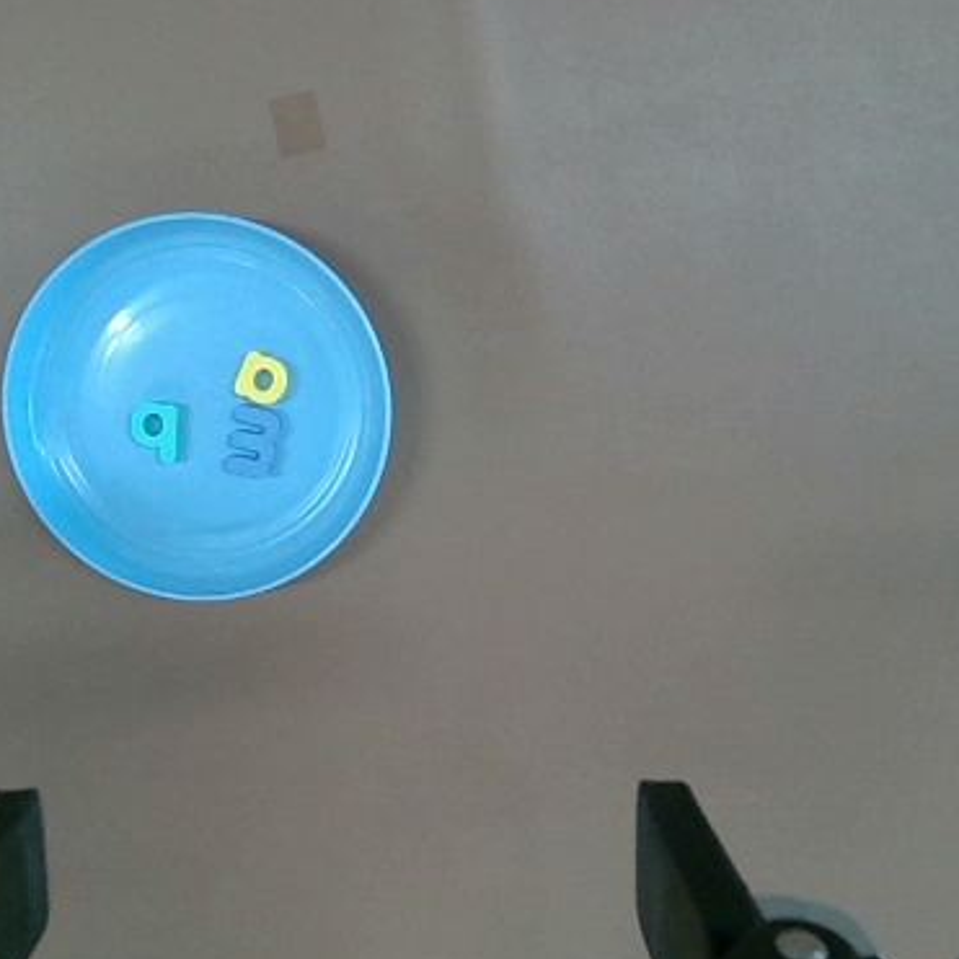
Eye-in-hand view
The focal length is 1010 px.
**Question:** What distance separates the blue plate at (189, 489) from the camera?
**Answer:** 533 mm.

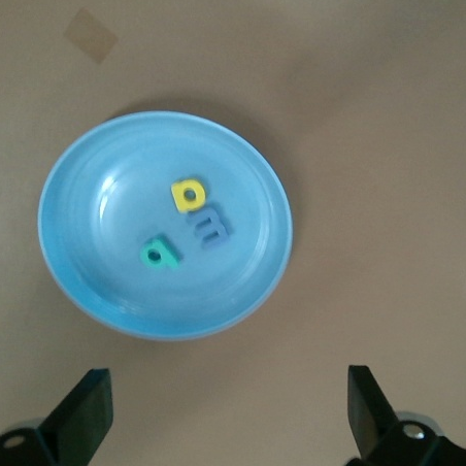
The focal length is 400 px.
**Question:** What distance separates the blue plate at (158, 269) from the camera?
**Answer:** 351 mm.

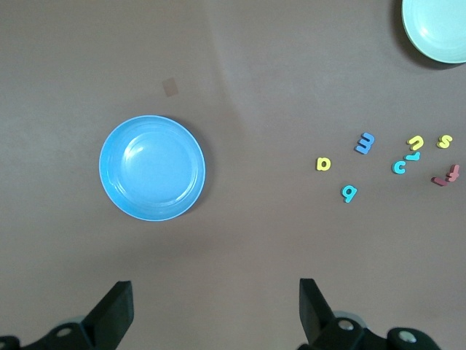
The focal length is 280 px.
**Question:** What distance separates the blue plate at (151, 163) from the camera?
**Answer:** 540 mm.

